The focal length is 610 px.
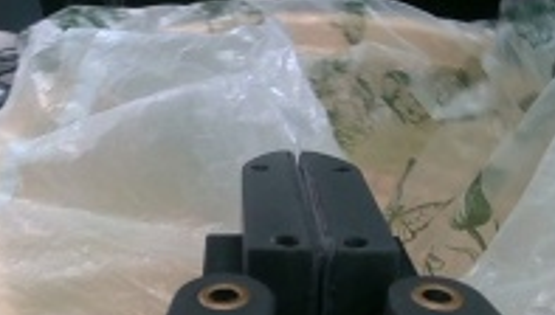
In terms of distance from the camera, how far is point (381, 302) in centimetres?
8.8

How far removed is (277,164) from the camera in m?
0.125

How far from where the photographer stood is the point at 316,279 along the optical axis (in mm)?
87

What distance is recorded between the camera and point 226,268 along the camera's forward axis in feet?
0.311

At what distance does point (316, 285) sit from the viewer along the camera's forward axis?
3.45 inches

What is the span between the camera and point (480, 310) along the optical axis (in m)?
0.075

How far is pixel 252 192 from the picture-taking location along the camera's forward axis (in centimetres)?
10.5
